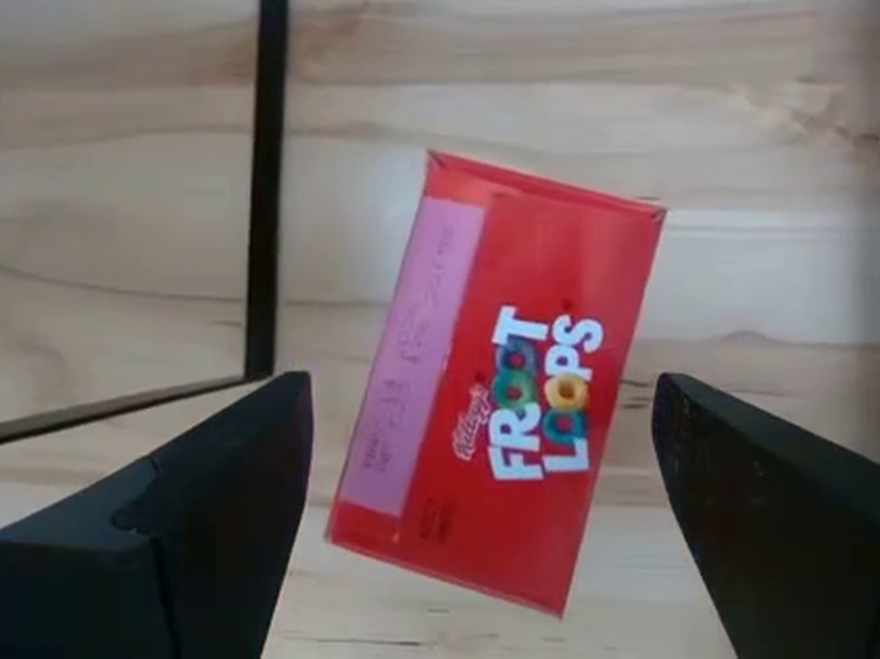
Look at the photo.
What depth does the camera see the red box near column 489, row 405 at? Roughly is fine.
Roughly 11 cm.

